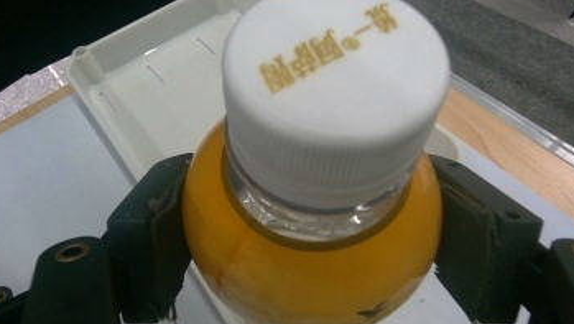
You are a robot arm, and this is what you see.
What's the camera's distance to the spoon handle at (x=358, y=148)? No spoon handle in view
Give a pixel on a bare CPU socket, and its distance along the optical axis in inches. Not found
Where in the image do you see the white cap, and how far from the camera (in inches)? (x=334, y=79), 2.0 inches
